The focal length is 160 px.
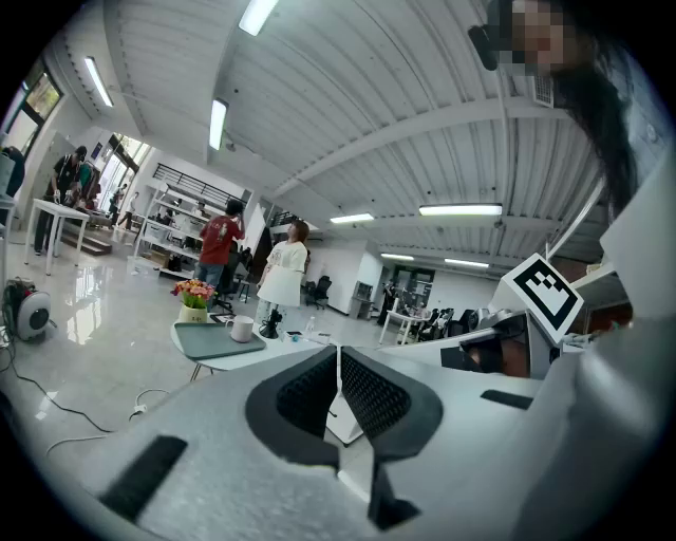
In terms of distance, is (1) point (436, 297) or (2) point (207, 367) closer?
(2) point (207, 367)

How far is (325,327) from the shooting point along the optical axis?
3.57m

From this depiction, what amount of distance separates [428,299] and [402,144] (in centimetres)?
458.0

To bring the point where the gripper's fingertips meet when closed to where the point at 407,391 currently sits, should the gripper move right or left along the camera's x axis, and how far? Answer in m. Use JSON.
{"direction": "right", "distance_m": 0.021}

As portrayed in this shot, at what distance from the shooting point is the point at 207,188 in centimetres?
327.0

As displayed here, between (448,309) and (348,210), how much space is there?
3433 millimetres

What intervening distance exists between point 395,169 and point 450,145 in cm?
90.1

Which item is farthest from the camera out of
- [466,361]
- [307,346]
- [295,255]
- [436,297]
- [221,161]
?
[436,297]

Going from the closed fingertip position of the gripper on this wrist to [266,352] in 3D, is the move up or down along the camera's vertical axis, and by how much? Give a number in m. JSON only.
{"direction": "down", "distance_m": 0.290}

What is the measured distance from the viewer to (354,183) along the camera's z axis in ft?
9.25

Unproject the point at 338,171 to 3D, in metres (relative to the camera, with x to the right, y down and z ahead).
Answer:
(0.002, -1.747, 2.595)

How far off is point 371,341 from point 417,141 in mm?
3646

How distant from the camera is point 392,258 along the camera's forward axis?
5.52 metres

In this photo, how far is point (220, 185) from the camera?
353.5cm

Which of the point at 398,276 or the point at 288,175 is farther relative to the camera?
the point at 398,276

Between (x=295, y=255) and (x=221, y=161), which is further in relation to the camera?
(x=221, y=161)

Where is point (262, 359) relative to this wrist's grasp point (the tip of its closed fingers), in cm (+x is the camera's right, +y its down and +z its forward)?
(-29.3, 28.8, 41.1)

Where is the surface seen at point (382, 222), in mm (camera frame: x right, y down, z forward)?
(1134, -1197, 3905)

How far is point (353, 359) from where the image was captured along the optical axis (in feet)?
0.29

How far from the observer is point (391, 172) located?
224.3 cm

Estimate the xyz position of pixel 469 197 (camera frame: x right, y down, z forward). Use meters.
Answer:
(2.104, -1.161, 2.009)

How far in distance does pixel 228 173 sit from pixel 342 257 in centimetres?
425.6

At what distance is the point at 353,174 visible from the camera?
8.456 feet

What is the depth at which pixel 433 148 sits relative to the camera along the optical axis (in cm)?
151.7

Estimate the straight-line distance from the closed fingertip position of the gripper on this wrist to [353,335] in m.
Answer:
3.67

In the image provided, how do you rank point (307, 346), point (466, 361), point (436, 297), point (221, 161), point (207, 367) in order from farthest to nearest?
point (436, 297)
point (221, 161)
point (307, 346)
point (207, 367)
point (466, 361)

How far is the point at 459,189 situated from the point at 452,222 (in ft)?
3.48
